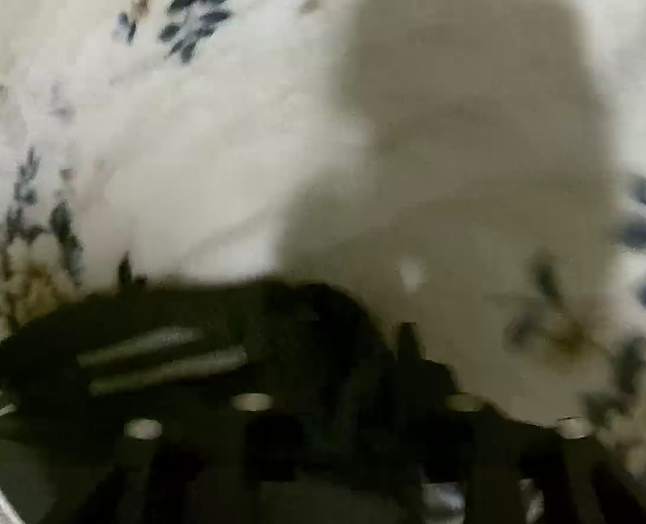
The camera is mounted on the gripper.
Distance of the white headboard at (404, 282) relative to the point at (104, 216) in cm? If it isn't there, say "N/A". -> N/A
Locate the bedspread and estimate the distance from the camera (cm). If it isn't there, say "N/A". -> (241, 122), 12.9 cm
